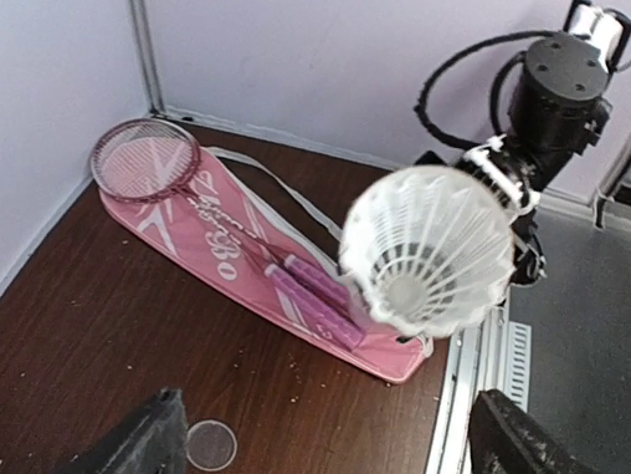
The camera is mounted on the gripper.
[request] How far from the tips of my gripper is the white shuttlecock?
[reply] The white shuttlecock sits 8.5 centimeters from the gripper's fingertips.
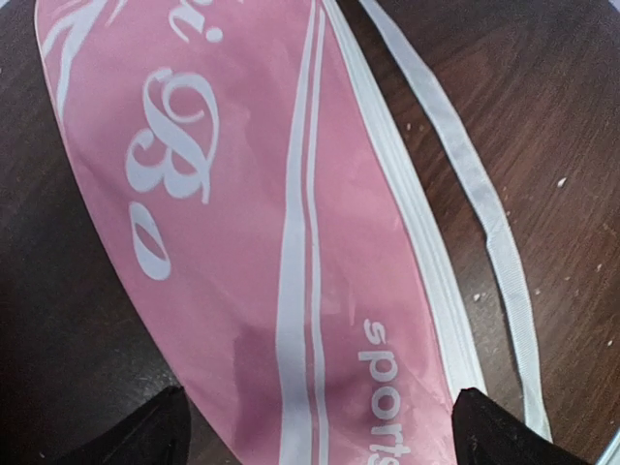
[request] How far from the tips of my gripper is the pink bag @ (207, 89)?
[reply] The pink bag sits 15.2 centimeters from the gripper's fingertips.
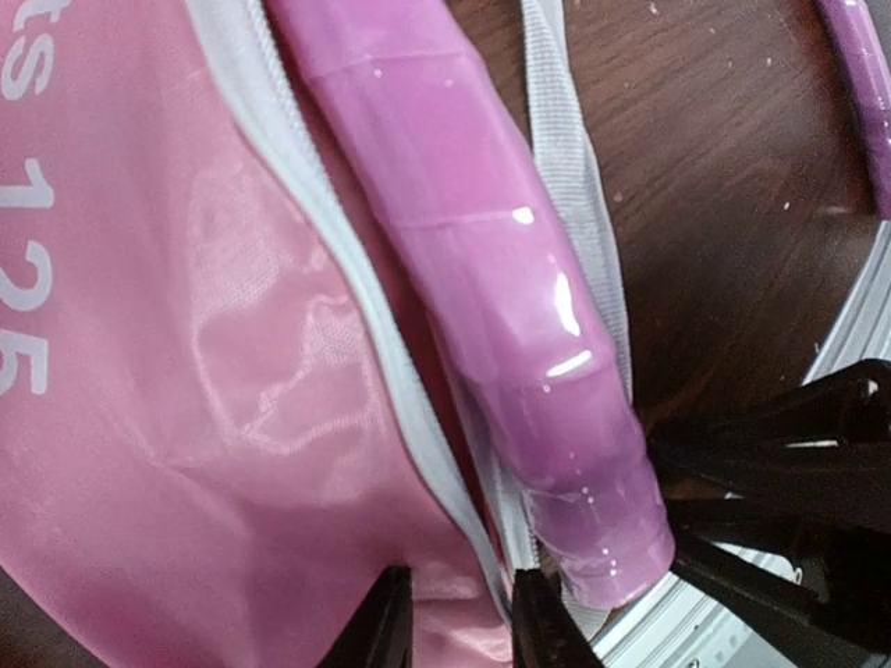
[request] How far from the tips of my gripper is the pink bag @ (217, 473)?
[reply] The pink bag @ (217, 473) sits 5.7 centimeters from the gripper's fingertips.
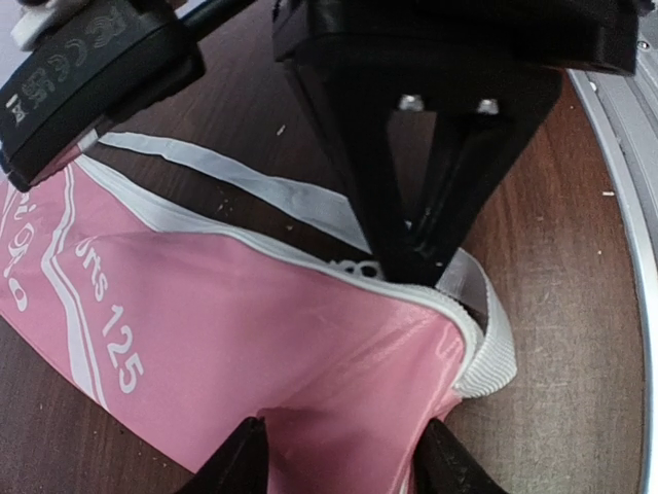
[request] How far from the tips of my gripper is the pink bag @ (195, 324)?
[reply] The pink bag sits 7.4 centimeters from the gripper's fingertips.
